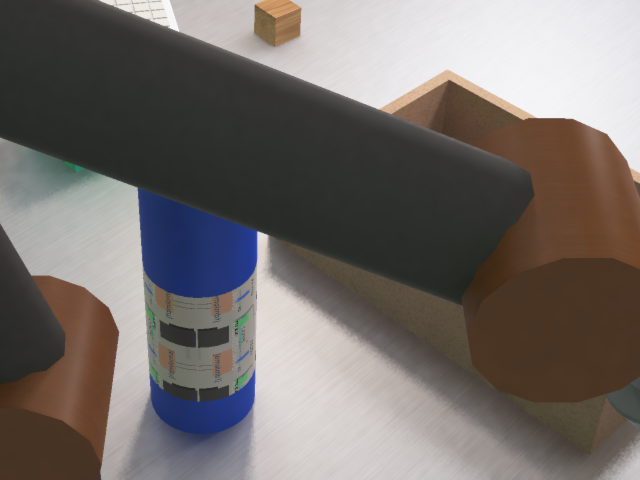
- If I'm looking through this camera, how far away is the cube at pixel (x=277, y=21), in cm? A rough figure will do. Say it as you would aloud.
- One hundred forty-seven centimetres
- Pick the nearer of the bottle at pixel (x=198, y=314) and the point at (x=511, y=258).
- The point at (x=511, y=258)
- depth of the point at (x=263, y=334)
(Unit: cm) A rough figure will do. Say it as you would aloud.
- One hundred fourteen centimetres
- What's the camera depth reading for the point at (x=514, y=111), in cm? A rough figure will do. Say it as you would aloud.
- One hundred twenty-eight centimetres
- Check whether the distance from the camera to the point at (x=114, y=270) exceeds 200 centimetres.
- No
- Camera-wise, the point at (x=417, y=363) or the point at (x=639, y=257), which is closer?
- The point at (x=639, y=257)
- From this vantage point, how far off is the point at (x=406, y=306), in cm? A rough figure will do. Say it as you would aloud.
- One hundred fourteen centimetres
